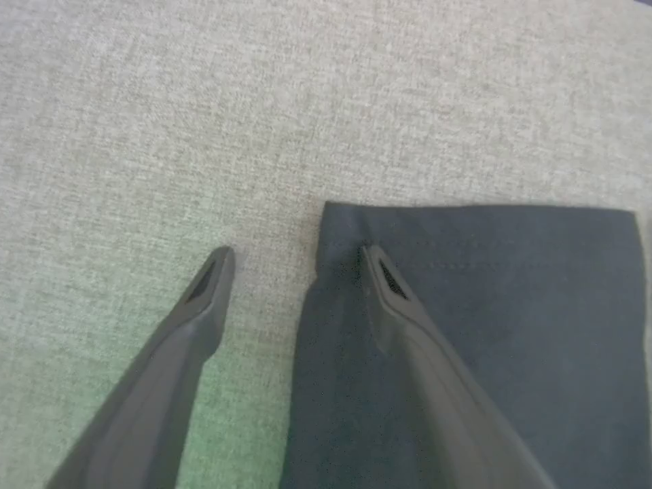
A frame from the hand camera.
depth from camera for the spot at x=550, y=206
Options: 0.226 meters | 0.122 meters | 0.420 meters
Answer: 0.122 meters
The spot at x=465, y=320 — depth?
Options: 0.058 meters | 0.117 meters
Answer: 0.117 meters
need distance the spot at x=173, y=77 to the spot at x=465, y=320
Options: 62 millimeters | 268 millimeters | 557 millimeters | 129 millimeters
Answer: 129 millimeters
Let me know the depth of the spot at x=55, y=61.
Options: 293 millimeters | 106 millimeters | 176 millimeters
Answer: 106 millimeters
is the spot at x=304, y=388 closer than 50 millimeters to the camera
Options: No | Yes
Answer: No
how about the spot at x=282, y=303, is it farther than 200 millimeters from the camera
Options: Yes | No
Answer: No
